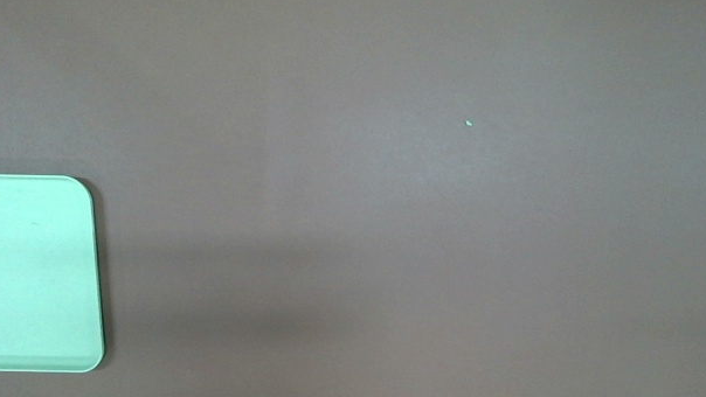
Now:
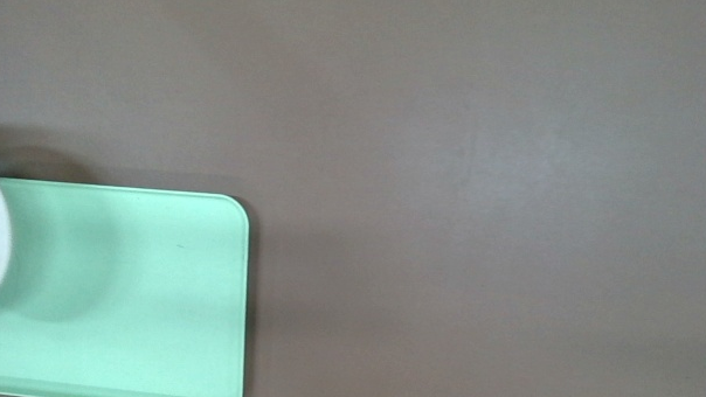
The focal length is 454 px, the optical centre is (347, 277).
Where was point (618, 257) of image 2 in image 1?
[400, 213]
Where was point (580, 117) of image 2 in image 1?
[356, 99]
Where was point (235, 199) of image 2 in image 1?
[78, 180]
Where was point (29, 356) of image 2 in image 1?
out of view
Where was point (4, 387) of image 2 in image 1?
out of view
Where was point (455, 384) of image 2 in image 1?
[280, 329]
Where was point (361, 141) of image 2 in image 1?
[180, 126]
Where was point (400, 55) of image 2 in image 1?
[205, 52]
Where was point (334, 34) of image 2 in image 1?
[149, 36]
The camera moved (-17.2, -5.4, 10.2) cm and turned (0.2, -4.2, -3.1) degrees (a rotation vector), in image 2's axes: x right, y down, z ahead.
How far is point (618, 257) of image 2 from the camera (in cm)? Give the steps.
In image 1: (400, 213)
Lens distortion: small
With the camera's turn undone = (400, 213) rotated by (-0.2, 4.2, 3.1) degrees = (437, 218)
Parallax in x = 437 - 618 = -181 px
Pixels from centre = 437 - 347 = 90 px
Depth = (focal length * move right - pixels from centre * move ahead) / parallax = (454 * (-17.2) - 90 * 10.2) / (-181) = (-7808.8 - 918) / (-181) = -8726.8 / (-181) = 48.2 cm
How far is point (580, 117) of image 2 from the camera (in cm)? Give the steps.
In image 1: (356, 99)
Lens distortion: small
With the camera's turn undone = (356, 99) rotated by (-0.2, 4.2, 3.1) degrees = (399, 102)
Parallax in x = 399 - 580 = -181 px
Pixels from centre = 399 - 347 = 52 px
Depth = (focal length * move right - pixels from centre * move ahead) / parallax = (454 * (-17.2) - 52 * 10.2) / (-181) = (-7808.8 - 530.4) / (-181) = -8339.2 / (-181) = 46.1 cm
